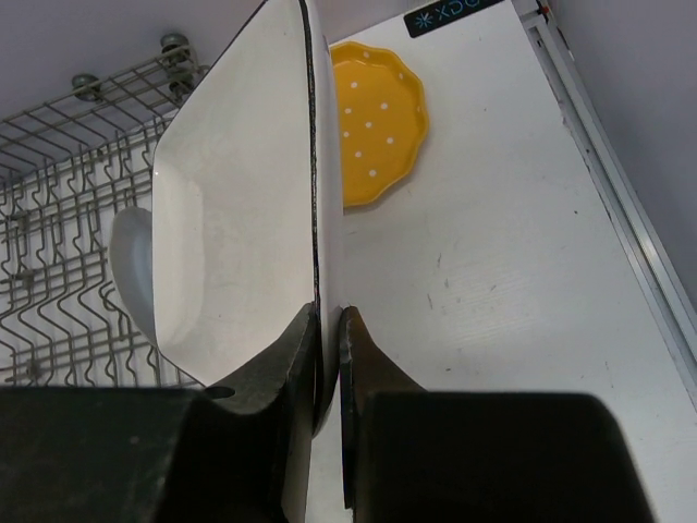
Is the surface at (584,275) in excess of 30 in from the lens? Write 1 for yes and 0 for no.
0
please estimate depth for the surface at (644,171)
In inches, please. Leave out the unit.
15.8
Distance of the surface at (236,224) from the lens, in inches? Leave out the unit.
7.9
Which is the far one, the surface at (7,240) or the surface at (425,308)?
surface at (7,240)
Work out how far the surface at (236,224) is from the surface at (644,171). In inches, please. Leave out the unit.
15.6
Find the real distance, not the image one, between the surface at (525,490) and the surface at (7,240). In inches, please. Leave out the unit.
28.7
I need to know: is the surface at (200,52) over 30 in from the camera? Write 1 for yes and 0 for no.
0
